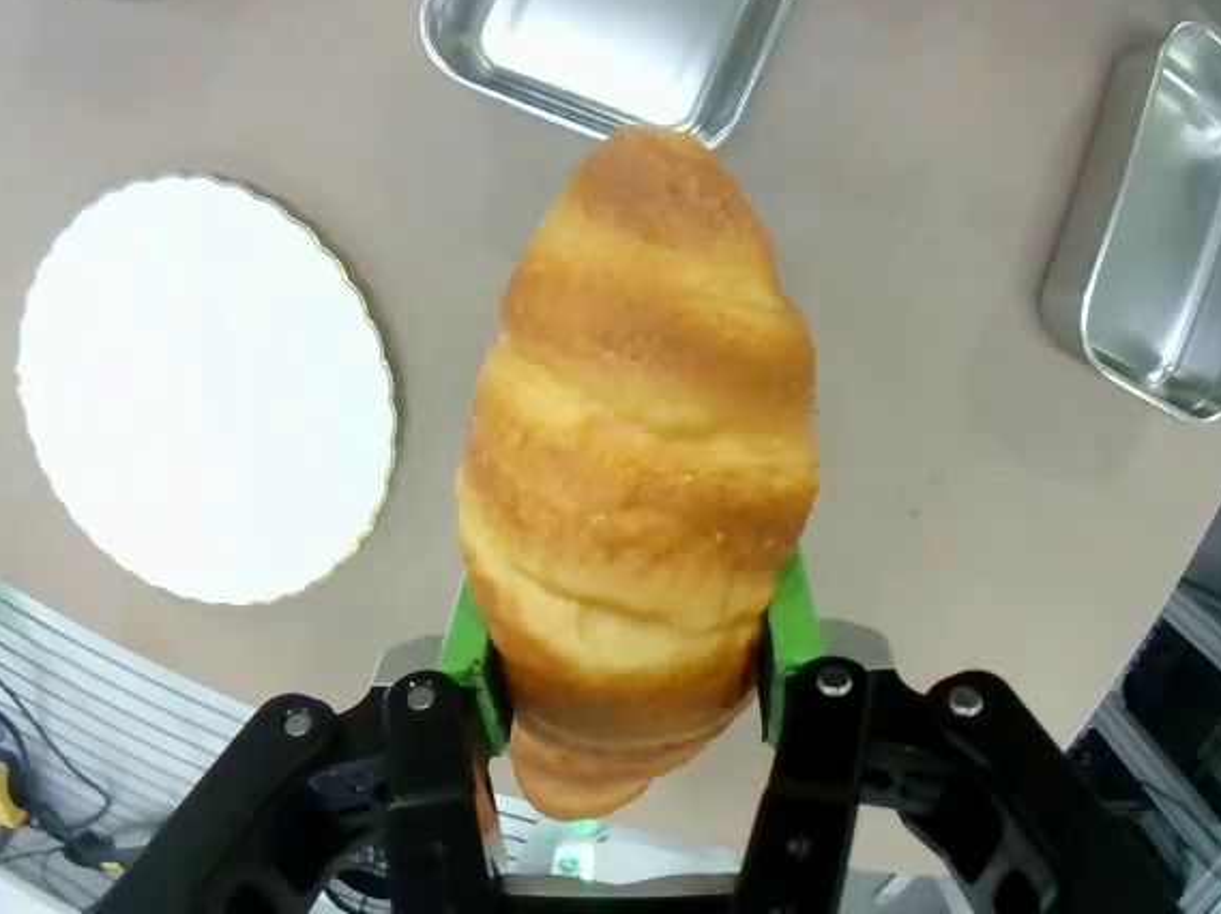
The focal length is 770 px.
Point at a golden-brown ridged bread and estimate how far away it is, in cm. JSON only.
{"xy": [640, 475], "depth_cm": 10.3}
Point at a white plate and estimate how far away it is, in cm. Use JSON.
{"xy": [207, 389], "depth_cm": 34.5}
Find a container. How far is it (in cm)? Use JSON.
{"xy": [601, 7], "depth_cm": 30.6}
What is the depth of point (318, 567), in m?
0.368
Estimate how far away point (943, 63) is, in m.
0.315
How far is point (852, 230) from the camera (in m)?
0.339
